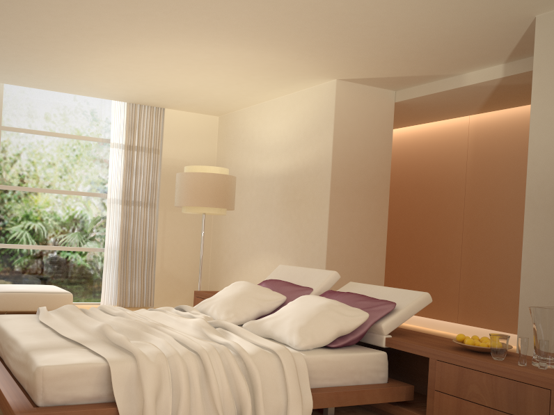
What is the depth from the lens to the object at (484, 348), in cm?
379.7
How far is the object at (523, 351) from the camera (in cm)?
340.1
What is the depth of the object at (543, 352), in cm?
334.0
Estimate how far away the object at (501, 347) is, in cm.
354.3
